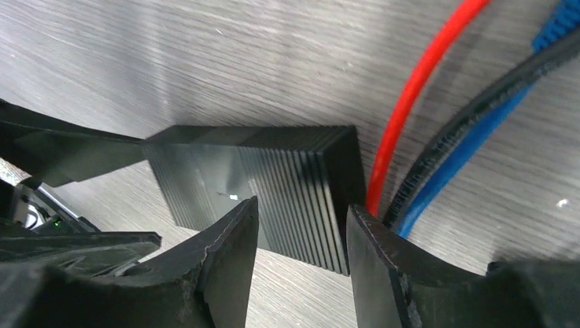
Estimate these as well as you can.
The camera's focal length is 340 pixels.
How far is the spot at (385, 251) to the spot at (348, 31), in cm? 8.8
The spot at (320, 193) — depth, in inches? 5.6
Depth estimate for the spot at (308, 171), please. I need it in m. 0.142
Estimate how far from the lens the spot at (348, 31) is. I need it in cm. 13.4
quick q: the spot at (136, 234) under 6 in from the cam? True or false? false
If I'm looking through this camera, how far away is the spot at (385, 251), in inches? 3.4
